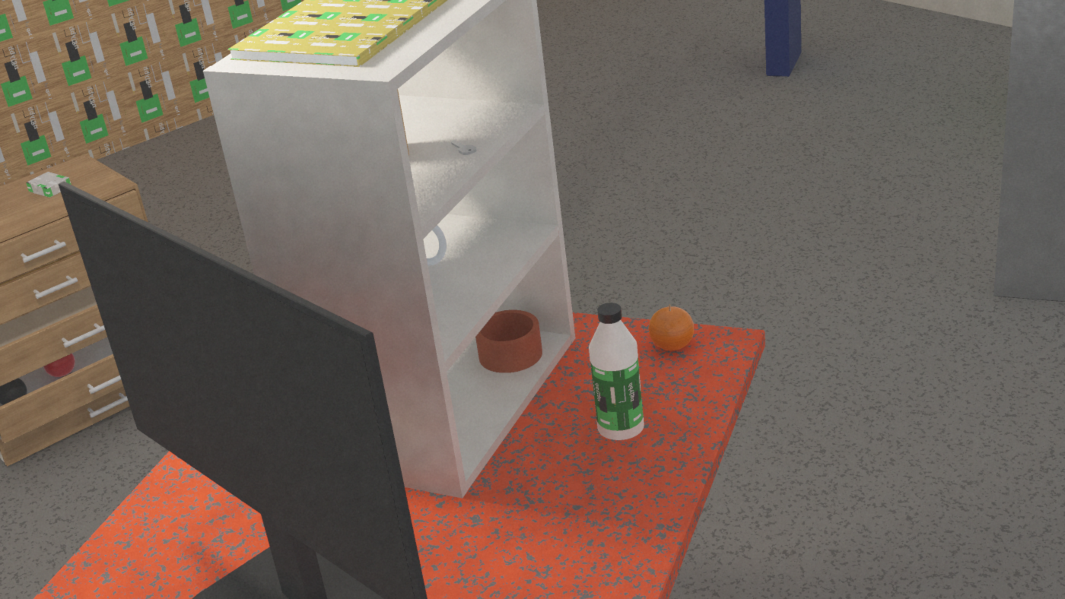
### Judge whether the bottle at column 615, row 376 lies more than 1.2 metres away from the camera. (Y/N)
Y

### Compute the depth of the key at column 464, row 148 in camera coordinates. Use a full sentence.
From the lens, the key at column 464, row 148 is about 1.7 metres away.

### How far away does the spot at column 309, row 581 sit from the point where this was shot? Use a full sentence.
The spot at column 309, row 581 appears at a camera distance of 1.5 metres.

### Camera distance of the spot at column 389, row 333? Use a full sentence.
The spot at column 389, row 333 is at a depth of 1.6 metres.

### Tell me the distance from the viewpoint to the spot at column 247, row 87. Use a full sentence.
Looking through the camera, the spot at column 247, row 87 is about 1.5 metres away.

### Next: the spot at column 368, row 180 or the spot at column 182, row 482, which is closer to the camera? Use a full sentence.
Between the spot at column 368, row 180 and the spot at column 182, row 482, the one closer to the camera is the spot at column 368, row 180.

